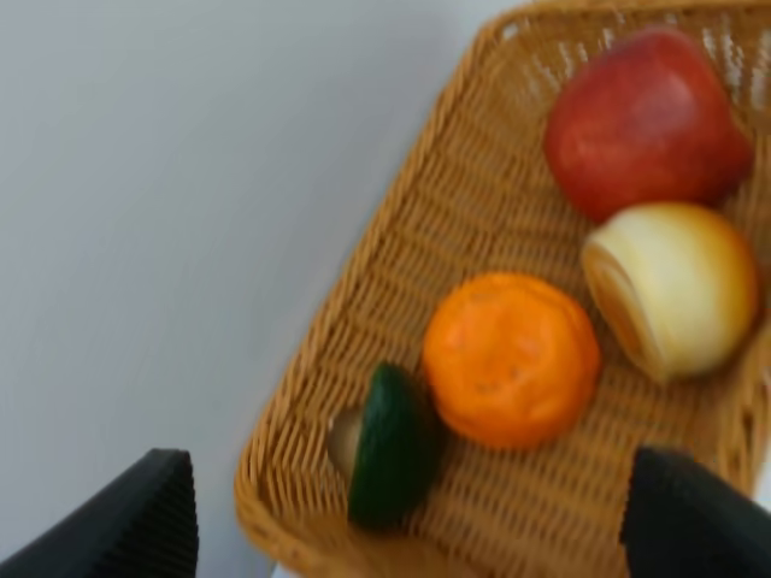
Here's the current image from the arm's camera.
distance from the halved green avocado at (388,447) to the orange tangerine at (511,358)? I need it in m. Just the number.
0.058

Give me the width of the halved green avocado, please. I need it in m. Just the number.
0.048

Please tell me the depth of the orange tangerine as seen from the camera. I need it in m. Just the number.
0.284

